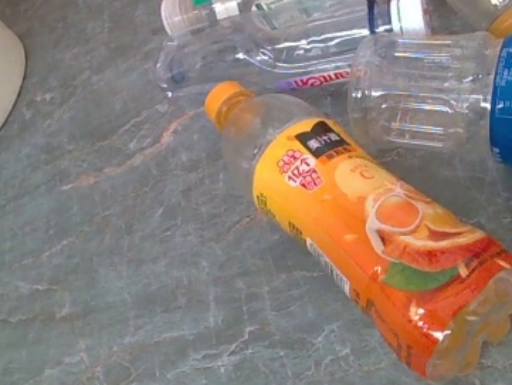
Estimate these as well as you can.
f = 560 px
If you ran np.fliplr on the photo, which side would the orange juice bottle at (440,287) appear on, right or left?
left
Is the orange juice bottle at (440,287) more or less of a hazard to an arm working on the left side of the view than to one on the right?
less
